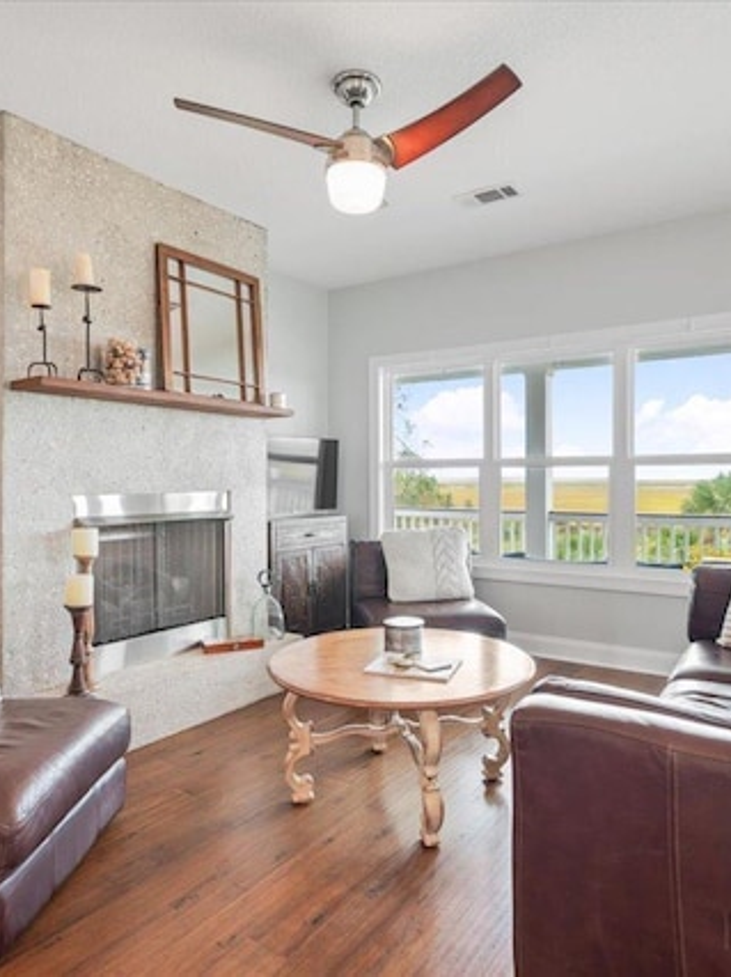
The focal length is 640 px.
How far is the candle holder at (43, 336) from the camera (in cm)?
281.4
